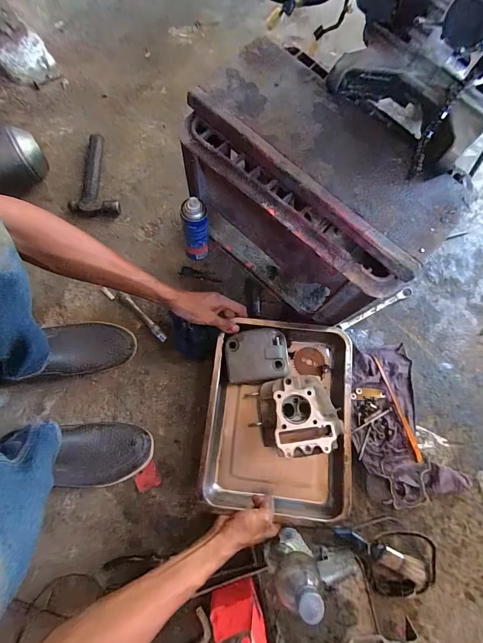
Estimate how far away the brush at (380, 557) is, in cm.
58.7
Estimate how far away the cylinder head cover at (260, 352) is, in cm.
57.6
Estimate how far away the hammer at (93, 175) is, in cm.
71.3
